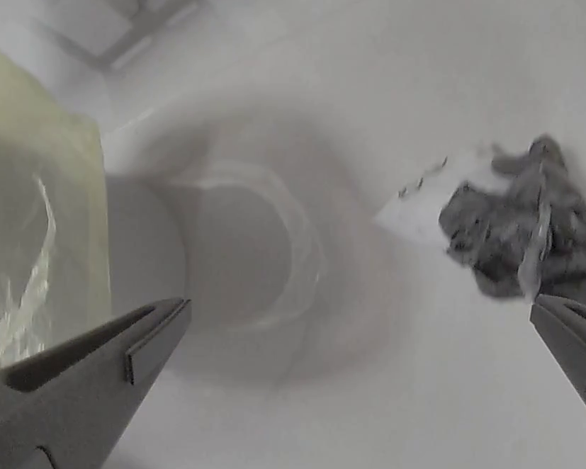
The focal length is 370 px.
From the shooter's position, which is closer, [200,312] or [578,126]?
[578,126]

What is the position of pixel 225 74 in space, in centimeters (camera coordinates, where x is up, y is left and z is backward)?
(16.6, 7.7, -36.8)

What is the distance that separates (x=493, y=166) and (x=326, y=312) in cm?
19.2

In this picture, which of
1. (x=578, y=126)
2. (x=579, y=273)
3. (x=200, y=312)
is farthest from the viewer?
(x=200, y=312)

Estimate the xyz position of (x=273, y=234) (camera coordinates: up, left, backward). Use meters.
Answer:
(-0.001, 0.018, -0.353)

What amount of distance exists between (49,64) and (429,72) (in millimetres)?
528

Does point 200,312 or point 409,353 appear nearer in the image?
point 409,353

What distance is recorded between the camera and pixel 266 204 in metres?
0.355

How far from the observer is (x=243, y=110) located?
1.186ft

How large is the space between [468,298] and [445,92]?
0.613 feet

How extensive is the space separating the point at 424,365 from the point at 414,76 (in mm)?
263

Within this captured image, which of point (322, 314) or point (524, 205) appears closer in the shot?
point (524, 205)

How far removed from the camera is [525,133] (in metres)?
0.277

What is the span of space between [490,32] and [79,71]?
0.515m

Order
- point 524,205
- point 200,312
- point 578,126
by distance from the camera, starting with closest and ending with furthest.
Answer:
1. point 524,205
2. point 578,126
3. point 200,312

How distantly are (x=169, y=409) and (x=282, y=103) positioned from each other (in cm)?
34.2

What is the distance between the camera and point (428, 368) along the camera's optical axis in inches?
12.31

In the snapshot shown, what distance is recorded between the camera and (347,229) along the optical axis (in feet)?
1.087

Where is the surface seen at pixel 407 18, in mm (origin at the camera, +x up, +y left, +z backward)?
(209, -110, -305)

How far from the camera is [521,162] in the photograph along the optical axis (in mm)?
210

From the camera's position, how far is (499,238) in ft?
0.537

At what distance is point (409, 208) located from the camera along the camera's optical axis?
0.271 metres

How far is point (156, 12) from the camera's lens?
40.0cm
